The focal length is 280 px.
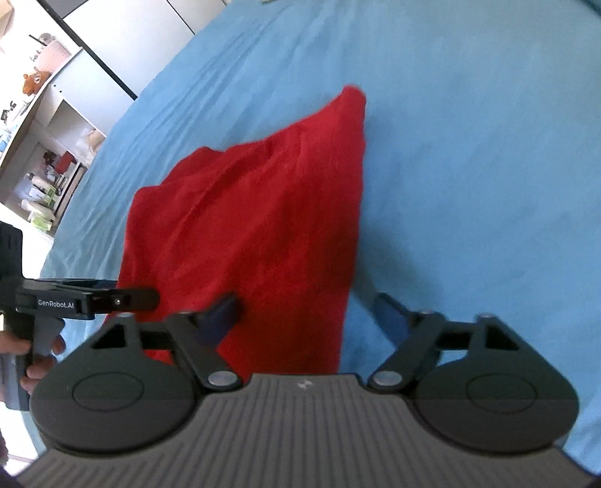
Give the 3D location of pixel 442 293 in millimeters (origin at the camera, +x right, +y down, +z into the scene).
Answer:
(79, 32, 147)

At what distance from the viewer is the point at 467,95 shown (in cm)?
20.7

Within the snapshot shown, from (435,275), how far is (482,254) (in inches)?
1.34

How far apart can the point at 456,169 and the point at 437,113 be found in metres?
0.067

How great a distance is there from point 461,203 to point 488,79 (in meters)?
0.165

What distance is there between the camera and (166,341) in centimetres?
7.8

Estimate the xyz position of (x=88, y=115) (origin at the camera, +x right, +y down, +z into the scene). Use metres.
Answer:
(-0.701, -0.393, 0.621)

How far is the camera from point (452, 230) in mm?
162

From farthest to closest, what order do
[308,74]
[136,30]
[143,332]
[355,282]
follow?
1. [136,30]
2. [308,74]
3. [355,282]
4. [143,332]

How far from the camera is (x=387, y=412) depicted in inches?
1.83

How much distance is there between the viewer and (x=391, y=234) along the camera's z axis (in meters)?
0.179

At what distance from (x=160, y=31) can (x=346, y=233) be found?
1245mm

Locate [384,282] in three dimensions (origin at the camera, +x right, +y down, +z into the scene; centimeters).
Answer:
(4.8, 2.7, 16.6)

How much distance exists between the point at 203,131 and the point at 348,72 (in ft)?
0.649

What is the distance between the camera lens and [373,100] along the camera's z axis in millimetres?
241

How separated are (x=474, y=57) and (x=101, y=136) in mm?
1055

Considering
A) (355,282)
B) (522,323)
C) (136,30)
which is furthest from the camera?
(136,30)

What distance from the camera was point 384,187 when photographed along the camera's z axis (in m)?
0.198

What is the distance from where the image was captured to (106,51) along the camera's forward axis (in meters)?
0.613

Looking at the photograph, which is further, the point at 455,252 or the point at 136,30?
the point at 136,30

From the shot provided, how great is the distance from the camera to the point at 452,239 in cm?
15.9

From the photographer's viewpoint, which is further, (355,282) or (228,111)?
(228,111)

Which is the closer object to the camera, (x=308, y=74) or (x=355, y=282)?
(x=355, y=282)
